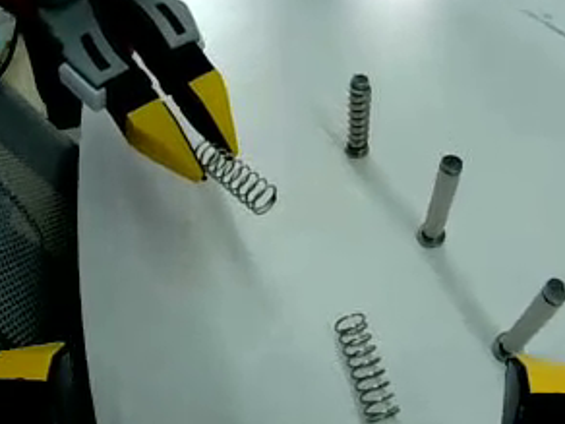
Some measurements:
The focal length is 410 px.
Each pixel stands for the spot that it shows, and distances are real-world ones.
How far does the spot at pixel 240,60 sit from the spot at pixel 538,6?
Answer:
45.8 cm
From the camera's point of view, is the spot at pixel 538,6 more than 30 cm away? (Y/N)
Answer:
Y
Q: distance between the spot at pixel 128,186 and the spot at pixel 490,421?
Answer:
26.4 cm
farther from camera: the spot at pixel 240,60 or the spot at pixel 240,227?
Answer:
the spot at pixel 240,60
